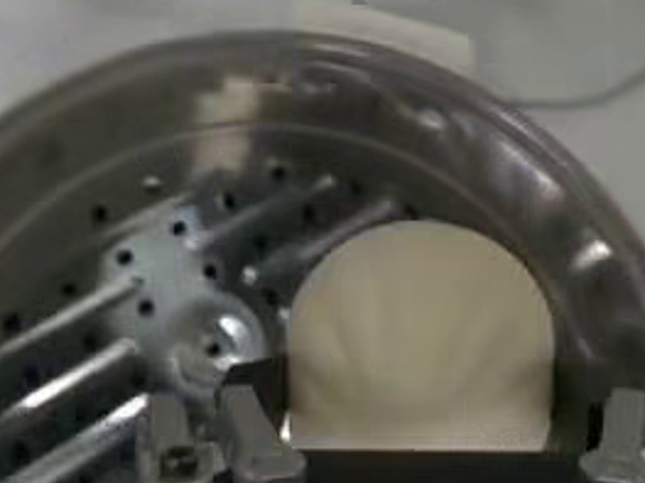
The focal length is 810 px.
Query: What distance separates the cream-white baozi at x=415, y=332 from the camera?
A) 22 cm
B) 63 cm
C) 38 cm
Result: A) 22 cm
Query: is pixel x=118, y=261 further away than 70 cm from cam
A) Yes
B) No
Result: B) No
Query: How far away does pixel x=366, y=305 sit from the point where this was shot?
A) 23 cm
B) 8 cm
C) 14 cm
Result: A) 23 cm
